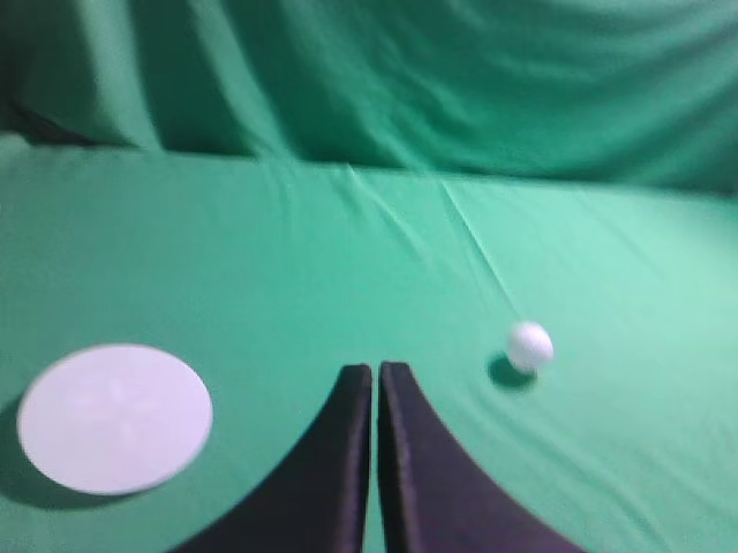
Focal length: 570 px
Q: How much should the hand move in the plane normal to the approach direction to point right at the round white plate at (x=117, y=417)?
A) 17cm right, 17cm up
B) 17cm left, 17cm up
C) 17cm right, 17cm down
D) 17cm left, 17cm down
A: D
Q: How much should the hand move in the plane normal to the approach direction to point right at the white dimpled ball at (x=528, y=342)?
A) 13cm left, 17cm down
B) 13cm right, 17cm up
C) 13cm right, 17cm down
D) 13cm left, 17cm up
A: C
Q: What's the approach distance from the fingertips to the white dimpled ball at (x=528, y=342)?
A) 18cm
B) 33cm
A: B
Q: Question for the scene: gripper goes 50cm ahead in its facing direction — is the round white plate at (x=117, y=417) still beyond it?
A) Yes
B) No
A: B
